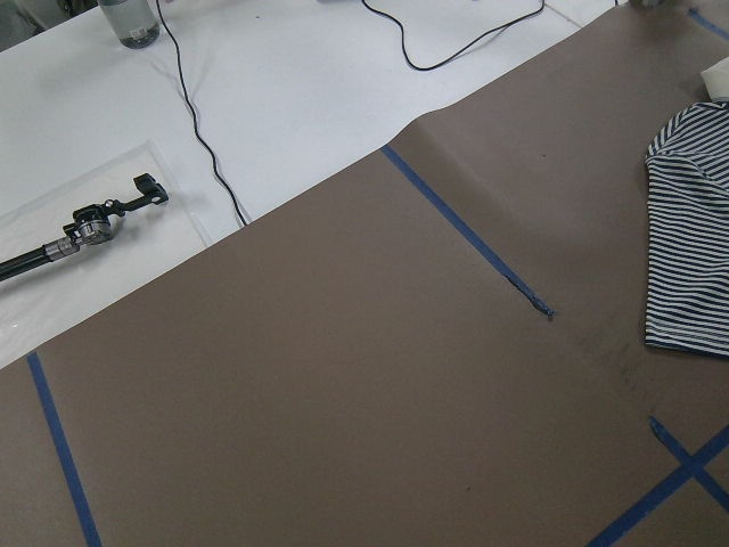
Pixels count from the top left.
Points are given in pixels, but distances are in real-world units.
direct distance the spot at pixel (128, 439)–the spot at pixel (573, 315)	39cm.
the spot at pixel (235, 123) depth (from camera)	77cm.
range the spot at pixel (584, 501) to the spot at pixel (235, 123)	64cm.
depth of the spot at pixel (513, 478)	40cm.
